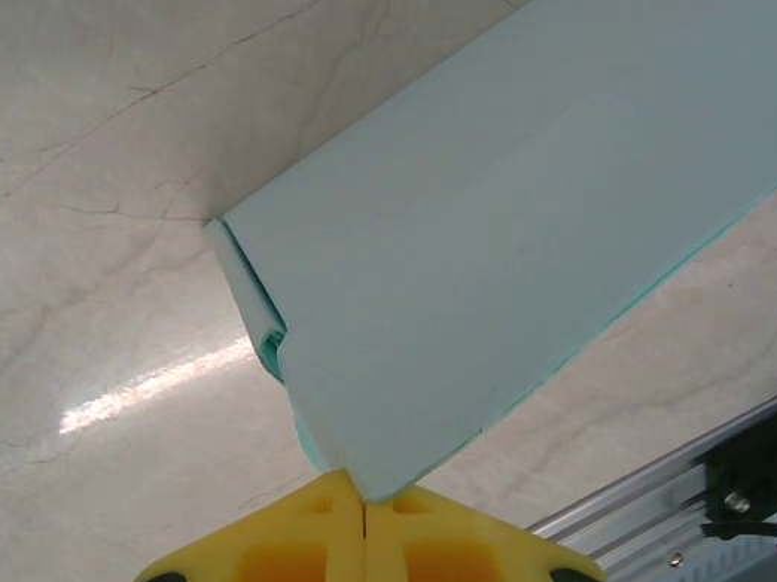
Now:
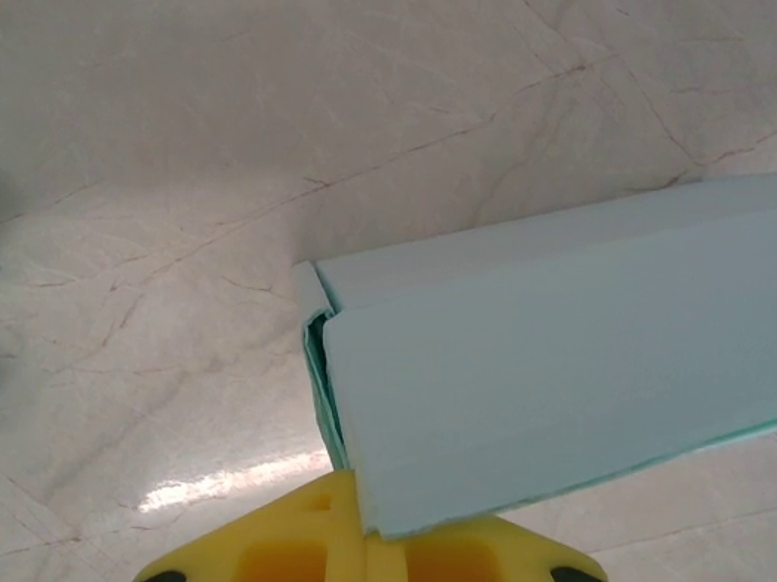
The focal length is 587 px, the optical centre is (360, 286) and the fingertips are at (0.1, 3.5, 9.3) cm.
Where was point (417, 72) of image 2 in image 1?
out of view
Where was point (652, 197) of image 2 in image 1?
[483, 41]
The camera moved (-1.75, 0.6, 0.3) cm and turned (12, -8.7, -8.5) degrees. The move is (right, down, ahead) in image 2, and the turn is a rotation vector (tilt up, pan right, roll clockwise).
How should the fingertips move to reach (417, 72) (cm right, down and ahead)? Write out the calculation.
Same point in image 1: out of view, so can't triangulate
Depth by eye ≈ 19.0 cm
Right of the camera = (x - centre x) * depth / focal length = (417 - 360) * 19.0 / 587 = 1.8 cm
Down from the camera = (y - centre y) * depth / focal length = (72 - 286) * 19.0 / 587 = -6.9 cm
From the fingertips = (right, down, depth) - fingertips = (1.8, -6.9, 19.0) - (0.1, 3.5, 9.3) = (1.7, -10.4, 9.7) cm
If I closed now, would that point be between the fingertips? no
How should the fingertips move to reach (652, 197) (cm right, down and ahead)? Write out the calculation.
Same point in image 1: (483, 41)
Lens distortion: small
Corrected for the turn = (483, 41) rotated by (-12, 8.7, 8.5) degrees = (595, 194)
Shift in x = 595 - 652 = -57 px
Pixels from centre = 595 - 360 = 235 px
Depth = (focal length * move right - pixels from centre * move ahead) / shift = (587 * (-1.75) - 235 * 0.3) / (-57) = (-1027.25 - 70.5) / (-57) = -1097.75 / (-57) = 19.3 cm
Right of the camera = (x - centre x) * depth / focal length = (652 - 360) * 19.3 / 587 = 9.6 cm
Down from the camera = (y - centre y) * depth / focal length = (197 - 286) * 19.3 / 587 = -2.9 cm
From the fingertips = (right, down, depth) - fingertips = (9.6, -2.9, 19.3) - (0.1, 3.5, 9.3) = (9.5, -6.4, 10.0) cm
If I closed now, would that point be between the fingertips? no
